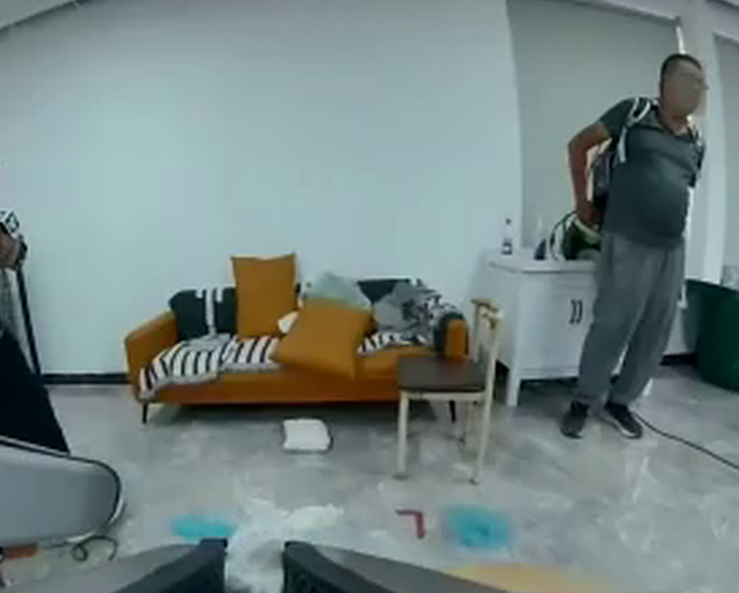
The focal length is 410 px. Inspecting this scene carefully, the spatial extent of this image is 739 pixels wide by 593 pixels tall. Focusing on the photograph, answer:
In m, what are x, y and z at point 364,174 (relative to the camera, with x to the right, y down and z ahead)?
(-0.017, -0.716, 2.426)

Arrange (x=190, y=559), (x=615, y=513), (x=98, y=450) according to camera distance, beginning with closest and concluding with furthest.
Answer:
1. (x=190, y=559)
2. (x=615, y=513)
3. (x=98, y=450)

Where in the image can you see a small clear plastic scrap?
(253, 583)

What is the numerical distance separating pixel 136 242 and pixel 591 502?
2.723 metres

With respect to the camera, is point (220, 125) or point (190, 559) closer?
point (190, 559)

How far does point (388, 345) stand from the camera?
6.762 feet

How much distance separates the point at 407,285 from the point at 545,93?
151.6cm

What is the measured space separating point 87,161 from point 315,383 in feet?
6.663

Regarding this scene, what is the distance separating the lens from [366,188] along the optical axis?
7.998 feet

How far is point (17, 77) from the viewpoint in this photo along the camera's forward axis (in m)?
1.998

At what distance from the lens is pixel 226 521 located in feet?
4.069

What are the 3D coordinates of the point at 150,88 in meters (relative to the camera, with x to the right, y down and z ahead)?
(-1.274, -1.344, 2.177)

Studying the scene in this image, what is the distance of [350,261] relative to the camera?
2486 mm

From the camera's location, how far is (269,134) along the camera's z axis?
2328 mm

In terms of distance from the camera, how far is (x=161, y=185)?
2.278 m

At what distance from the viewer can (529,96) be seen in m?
2.506

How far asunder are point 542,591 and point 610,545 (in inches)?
35.60

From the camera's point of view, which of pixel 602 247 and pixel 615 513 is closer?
pixel 615 513
